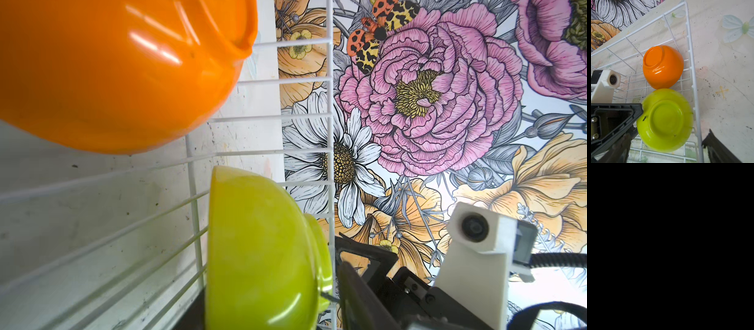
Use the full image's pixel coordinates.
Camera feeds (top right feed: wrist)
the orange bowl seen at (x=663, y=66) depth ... 20.2cm
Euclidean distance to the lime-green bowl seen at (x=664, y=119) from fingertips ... 4.0cm
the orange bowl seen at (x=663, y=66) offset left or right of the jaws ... 0.9cm left
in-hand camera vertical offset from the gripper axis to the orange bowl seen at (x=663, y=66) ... 3.4cm up
